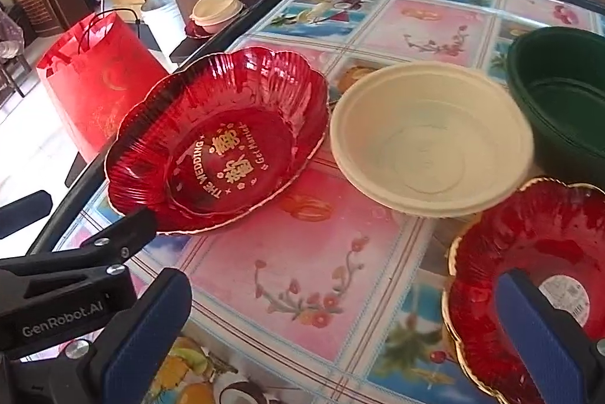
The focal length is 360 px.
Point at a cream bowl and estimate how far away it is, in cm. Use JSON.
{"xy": [430, 144], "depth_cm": 28.8}
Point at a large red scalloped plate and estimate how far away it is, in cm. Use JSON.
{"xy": [218, 144], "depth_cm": 31.8}
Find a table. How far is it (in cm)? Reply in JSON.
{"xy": [347, 256], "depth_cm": 24.0}
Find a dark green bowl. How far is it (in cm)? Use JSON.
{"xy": [601, 114], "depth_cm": 28.6}
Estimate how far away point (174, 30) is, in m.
1.597
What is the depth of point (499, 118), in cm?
25.4
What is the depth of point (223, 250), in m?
0.253
